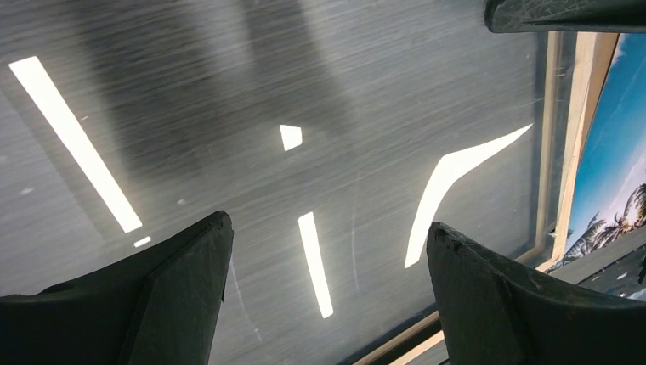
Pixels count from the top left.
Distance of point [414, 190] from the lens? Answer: Estimated at 226 mm.
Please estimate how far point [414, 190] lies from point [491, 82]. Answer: They're about 77 mm apart.
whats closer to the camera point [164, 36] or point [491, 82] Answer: I'd say point [164, 36].
